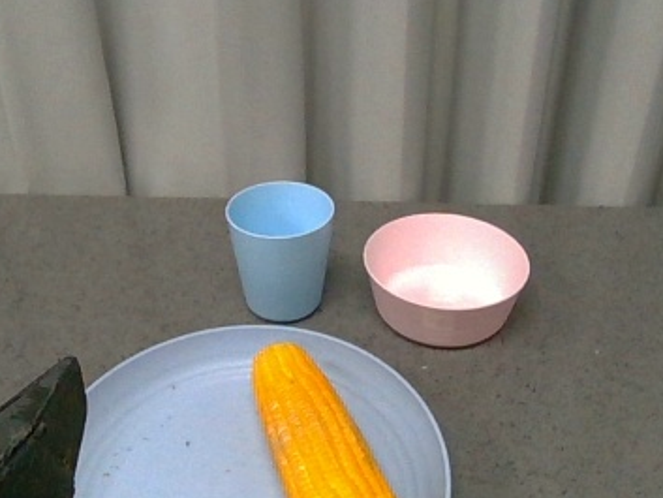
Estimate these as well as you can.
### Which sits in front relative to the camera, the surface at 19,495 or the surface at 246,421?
The surface at 19,495.

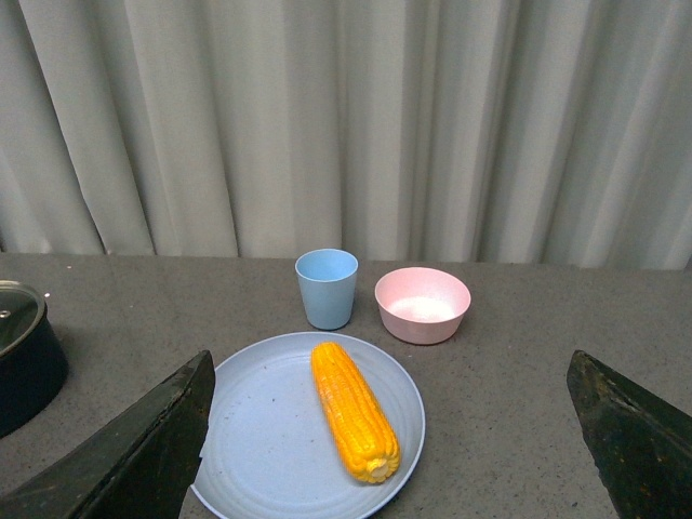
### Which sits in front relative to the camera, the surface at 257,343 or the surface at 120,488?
The surface at 120,488.

